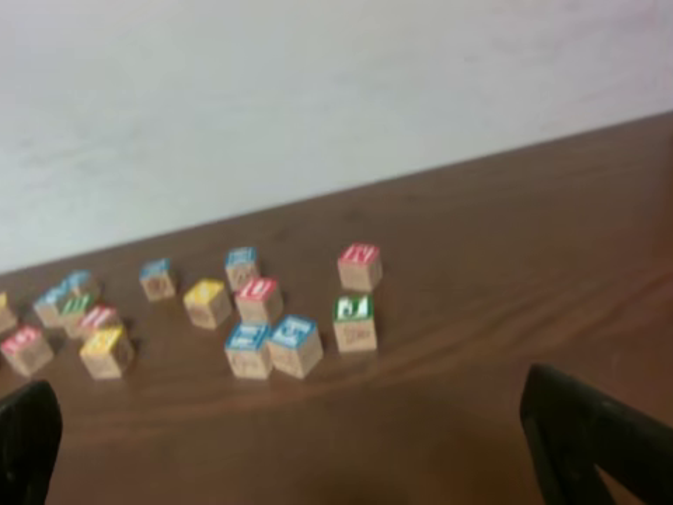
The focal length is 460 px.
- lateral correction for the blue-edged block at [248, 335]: left
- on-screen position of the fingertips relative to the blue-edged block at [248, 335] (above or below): below
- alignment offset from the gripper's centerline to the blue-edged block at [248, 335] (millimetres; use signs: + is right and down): (-26, 136)
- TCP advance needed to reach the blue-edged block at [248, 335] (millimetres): 222
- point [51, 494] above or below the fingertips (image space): below
